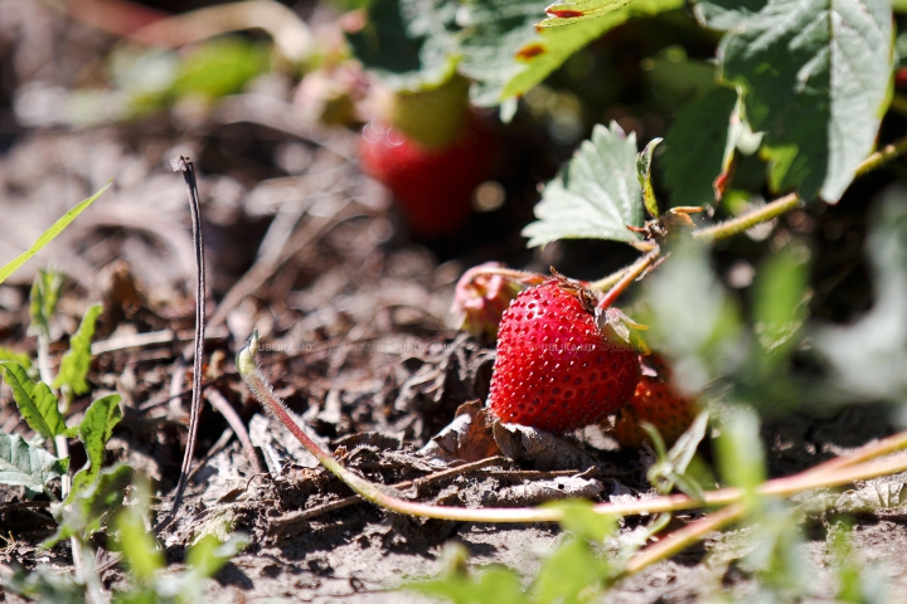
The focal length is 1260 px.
**What's the straight distance from the thin green stem at (683, 539) over to the green serrated leaf at (592, 193)? Use a full sentence.**
In the real scene, the thin green stem at (683, 539) and the green serrated leaf at (592, 193) are separated by 0.095 m, point to point.

**How far off is the red strawberry at (428, 152) from whoever took this picture? Use a full sentence.**
Relative to the camera, the red strawberry at (428, 152) sits at a depth of 0.388 m.

**Depth reading at the thin green stem at (683, 539)? Use a full sentence.**
By my estimate, the thin green stem at (683, 539) is 0.213 m from the camera.

